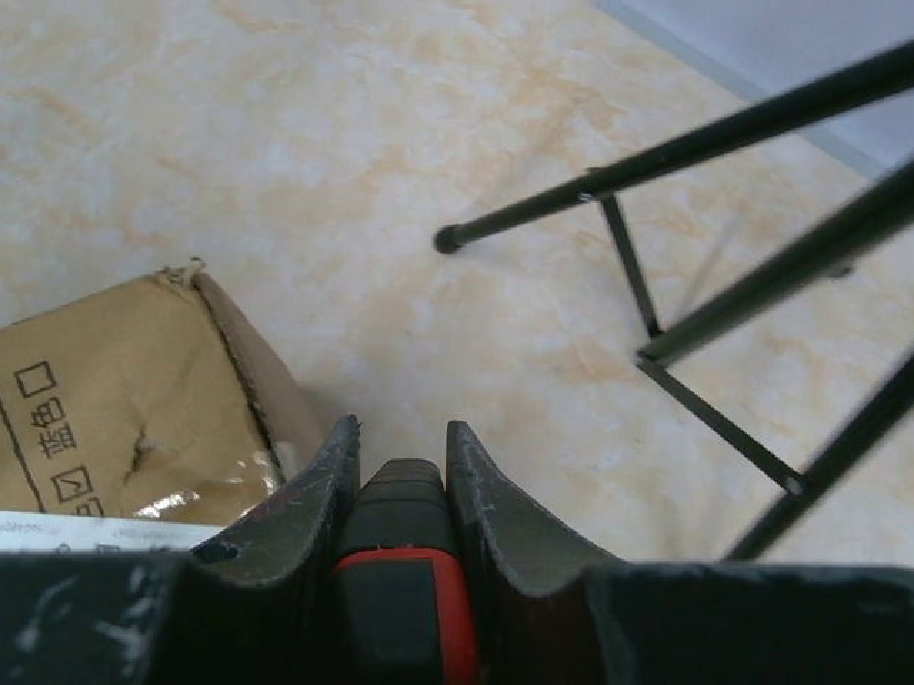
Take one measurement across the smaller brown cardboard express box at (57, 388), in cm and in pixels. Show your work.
Actual span: about 5.1 cm
Edges: (32, 319), (104, 515)
Span in the image = sqrt((104 - 32)^2 + (515 - 319)^2) = 209 px
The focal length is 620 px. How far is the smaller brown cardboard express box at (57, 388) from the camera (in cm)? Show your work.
Distance = focal length * actual span / span in the image = 620 * 5.1 / 209 = 15.1 cm
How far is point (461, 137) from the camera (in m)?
0.451
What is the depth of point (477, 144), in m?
0.450
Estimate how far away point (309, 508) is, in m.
0.089
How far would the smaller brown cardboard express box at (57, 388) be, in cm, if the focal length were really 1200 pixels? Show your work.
Distance = focal length * actual span / span in the image = 1200 * 5.1 / 209 = 29.3 cm
